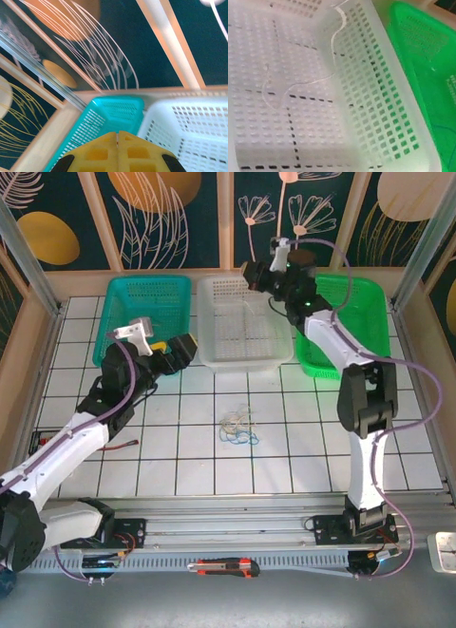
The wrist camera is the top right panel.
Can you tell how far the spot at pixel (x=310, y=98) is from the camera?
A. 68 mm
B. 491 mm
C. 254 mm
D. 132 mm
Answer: B
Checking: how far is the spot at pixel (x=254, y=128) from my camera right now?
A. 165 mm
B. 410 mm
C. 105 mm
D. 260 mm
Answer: B
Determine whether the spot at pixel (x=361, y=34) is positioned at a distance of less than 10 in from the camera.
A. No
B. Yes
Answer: A
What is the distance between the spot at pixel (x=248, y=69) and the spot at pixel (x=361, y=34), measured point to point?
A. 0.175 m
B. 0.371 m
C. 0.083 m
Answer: A
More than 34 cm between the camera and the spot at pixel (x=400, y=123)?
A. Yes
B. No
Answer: A
